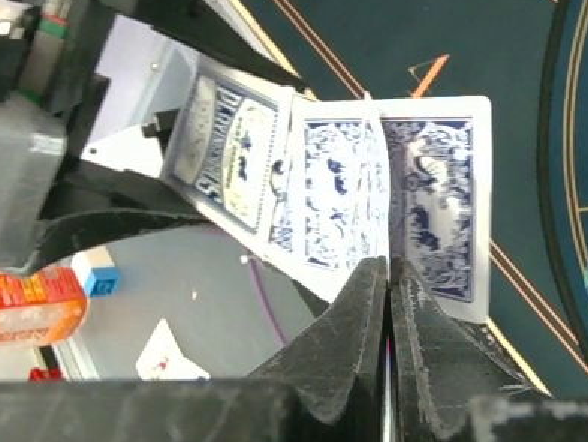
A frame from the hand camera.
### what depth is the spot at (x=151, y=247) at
Roughly 0.783 meters from the viewpoint.

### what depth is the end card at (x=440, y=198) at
Roughly 0.163 meters from the viewpoint.

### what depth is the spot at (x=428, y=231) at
Roughly 0.166 meters from the viewpoint.

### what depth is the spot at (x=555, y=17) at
Roughly 0.396 meters from the viewpoint.

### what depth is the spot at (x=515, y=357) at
Roughly 0.434 meters from the viewpoint.

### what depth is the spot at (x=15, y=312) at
Roughly 0.832 meters from the viewpoint.

